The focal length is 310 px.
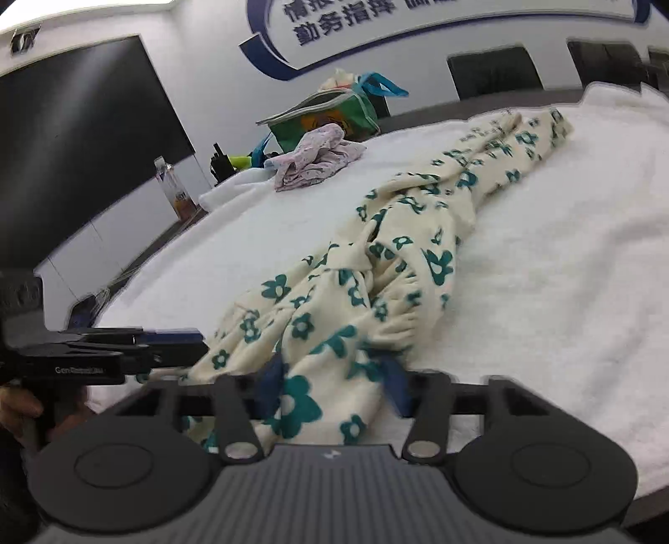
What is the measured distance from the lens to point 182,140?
225.5 centimetres

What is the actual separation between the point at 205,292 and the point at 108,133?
224.5cm

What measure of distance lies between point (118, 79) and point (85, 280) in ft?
5.281

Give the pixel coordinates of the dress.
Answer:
(376, 268)

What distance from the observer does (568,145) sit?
1.069ft

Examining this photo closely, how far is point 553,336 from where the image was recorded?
5.54 inches

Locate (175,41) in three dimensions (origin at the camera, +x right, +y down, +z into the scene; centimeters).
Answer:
(-157.9, -239.5, 205.4)

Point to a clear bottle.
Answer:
[174, 188]

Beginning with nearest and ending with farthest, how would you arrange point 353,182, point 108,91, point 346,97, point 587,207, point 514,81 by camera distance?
1. point 587,207
2. point 353,182
3. point 346,97
4. point 514,81
5. point 108,91

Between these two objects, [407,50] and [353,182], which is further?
[407,50]

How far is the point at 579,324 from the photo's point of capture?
138 mm

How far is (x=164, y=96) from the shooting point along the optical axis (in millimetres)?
2043

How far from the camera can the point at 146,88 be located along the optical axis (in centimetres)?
186.0

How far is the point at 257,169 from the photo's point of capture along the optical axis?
66.4 centimetres

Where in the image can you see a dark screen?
(80, 138)

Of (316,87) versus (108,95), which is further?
(316,87)

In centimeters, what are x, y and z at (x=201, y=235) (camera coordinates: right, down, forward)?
(-24.7, -9.1, 53.0)

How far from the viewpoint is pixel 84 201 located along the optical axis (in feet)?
4.824

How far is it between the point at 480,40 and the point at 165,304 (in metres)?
2.690

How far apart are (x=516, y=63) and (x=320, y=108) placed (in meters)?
1.271
